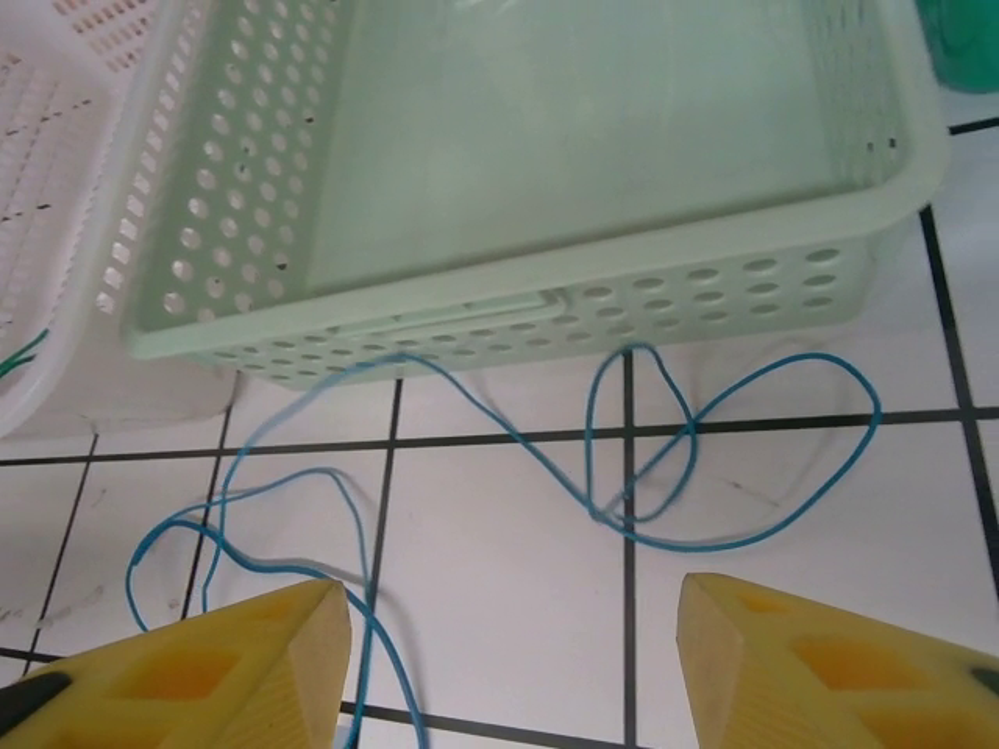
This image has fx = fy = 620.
in my own camera frame should I move up or down so I'm pointing straight at the pale green basket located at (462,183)
up
How far does the arm still need to advance before the fingertips are even with the pale green basket?
~9.2 in
Looking at the image, is the pale green basket situated on the gripper's left or right?
left
